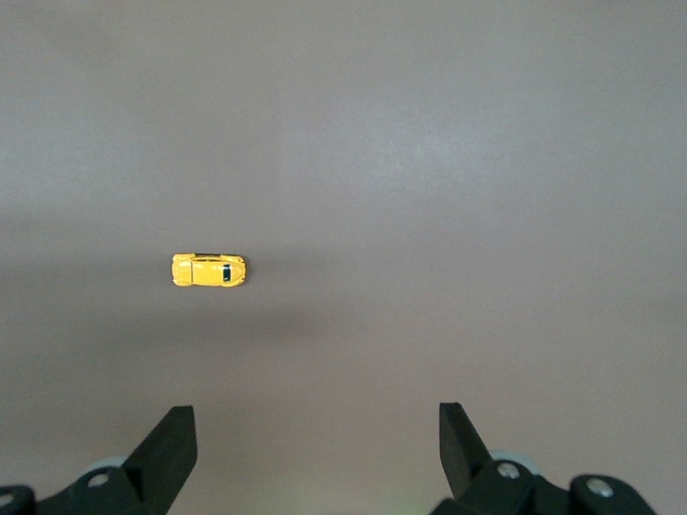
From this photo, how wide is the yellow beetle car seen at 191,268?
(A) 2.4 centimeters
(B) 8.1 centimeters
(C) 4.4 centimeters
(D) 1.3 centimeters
(C) 4.4 centimeters
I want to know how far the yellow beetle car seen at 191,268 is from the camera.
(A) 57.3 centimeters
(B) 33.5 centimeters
(A) 57.3 centimeters
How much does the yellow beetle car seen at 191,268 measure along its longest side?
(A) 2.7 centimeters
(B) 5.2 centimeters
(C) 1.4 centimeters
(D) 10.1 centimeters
(D) 10.1 centimeters
